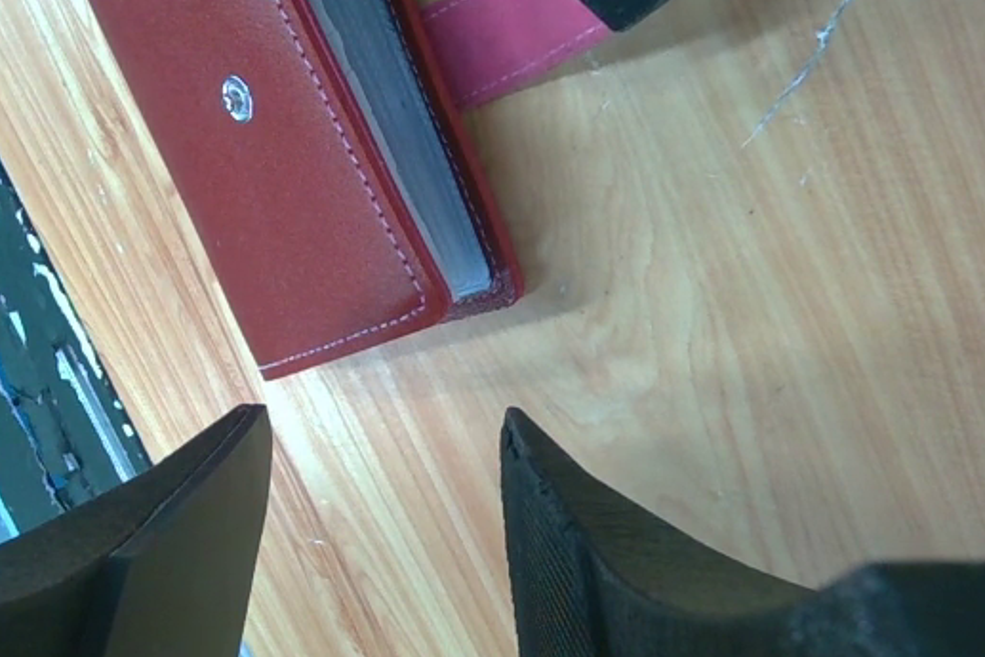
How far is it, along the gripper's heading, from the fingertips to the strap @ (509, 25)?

About 57 mm.

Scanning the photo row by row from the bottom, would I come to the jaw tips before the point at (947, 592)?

No.

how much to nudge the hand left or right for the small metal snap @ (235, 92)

27 mm left or so.

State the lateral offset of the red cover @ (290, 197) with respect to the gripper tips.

That's 16 mm left.

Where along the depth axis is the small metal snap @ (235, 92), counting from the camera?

It's about 152 mm away.

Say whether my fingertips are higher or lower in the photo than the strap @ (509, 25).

In the photo, the fingertips appear lower than the strap @ (509, 25).

